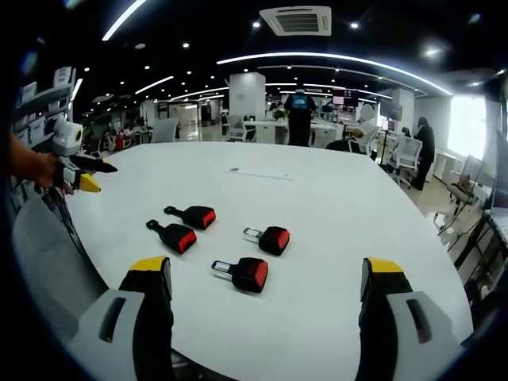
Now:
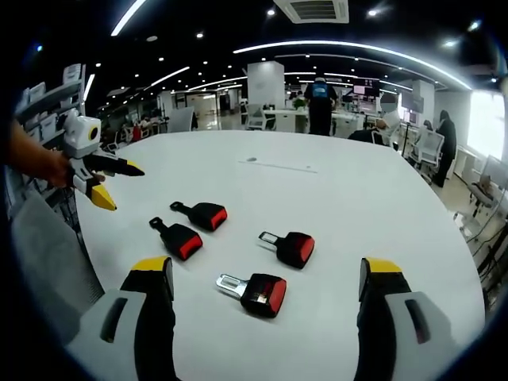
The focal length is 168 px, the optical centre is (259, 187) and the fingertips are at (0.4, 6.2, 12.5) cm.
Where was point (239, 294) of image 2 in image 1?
[230, 275]
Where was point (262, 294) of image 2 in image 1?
[248, 273]
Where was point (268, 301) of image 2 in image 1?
[254, 277]
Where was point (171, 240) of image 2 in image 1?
[167, 236]
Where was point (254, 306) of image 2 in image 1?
[242, 283]
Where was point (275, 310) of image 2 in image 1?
[260, 285]
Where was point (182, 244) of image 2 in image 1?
[178, 239]
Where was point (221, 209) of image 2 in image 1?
[211, 211]
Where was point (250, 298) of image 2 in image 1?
[239, 276]
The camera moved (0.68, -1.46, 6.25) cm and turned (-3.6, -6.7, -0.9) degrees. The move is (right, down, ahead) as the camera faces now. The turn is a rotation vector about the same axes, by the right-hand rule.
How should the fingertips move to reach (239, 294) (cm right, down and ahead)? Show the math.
Match in image 1: (230, 275)
Lens distortion: too large to triangulate
Estimated depth: about 18.4 cm
Right of the camera: about -2.6 cm
Down from the camera: about 13.7 cm
From the fingertips = (right, down, depth) - fingertips = (-2.6, 13.7, 18.4) - (0.4, 6.2, 12.5) = (-3.0, 7.5, 5.9) cm
Between the fingers? no
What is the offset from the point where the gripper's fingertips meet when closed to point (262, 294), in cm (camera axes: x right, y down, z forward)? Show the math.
Match in image 1: (248, 273)
Lens distortion: too large to triangulate
Estimated depth: about 16.5 cm
Right of the camera: about 0.3 cm
Down from the camera: about 12.4 cm
From the fingertips = (right, down, depth) - fingertips = (0.3, 12.4, 16.5) - (0.4, 6.2, 12.5) = (-0.1, 6.2, 4.0) cm
Between the fingers? no
